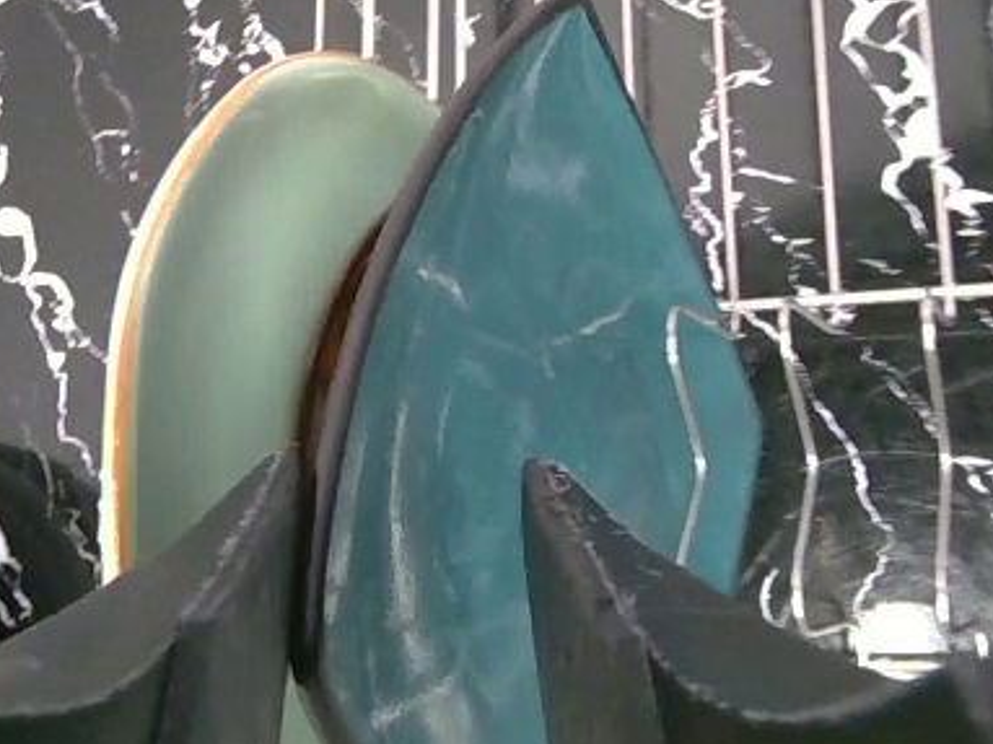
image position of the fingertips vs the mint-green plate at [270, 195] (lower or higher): lower
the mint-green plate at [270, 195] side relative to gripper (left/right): left
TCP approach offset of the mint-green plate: 0.064m
